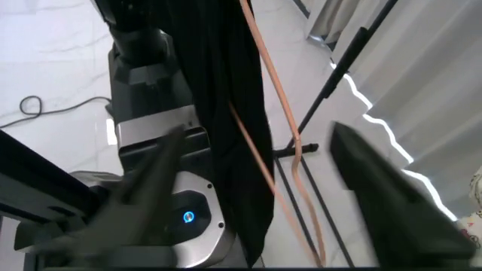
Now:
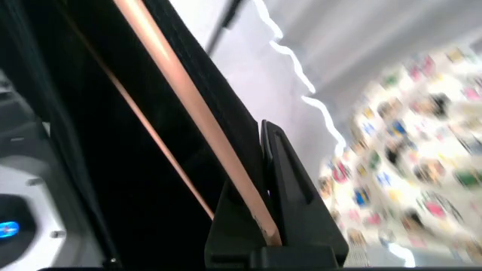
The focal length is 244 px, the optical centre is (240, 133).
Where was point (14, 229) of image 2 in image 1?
[191, 217]
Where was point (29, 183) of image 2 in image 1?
[208, 186]
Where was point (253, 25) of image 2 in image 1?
[344, 99]
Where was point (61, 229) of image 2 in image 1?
[224, 222]
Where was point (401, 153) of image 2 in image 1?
out of view
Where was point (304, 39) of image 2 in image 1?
[399, 111]
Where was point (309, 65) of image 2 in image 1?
[405, 136]
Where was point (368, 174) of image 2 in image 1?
out of view
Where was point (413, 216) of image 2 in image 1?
out of view
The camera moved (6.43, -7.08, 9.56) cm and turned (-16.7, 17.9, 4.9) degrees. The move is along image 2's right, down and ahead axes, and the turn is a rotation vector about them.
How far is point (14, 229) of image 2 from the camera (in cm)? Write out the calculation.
Match in image 1: (191, 217)
Lens distortion: too large to triangulate
Estimated depth ≈ 24.8 cm
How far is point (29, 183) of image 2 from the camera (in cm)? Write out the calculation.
Match in image 1: (208, 186)
Lens distortion: too large to triangulate
Estimated depth ≈ 25.5 cm
